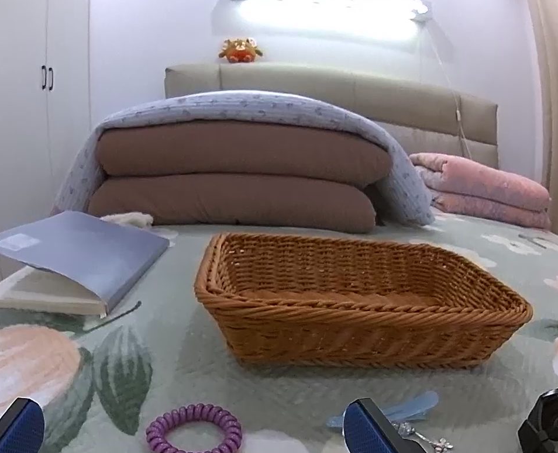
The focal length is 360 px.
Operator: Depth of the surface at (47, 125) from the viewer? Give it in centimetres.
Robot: 144.0 centimetres
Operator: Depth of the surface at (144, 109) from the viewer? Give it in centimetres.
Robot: 69.3 centimetres
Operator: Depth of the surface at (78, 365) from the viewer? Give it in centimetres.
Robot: 23.1 centimetres
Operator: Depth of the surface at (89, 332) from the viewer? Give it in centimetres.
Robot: 28.3 centimetres
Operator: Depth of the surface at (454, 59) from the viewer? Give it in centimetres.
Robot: 191.1 centimetres
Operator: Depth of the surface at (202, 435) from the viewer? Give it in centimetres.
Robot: 18.2 centimetres
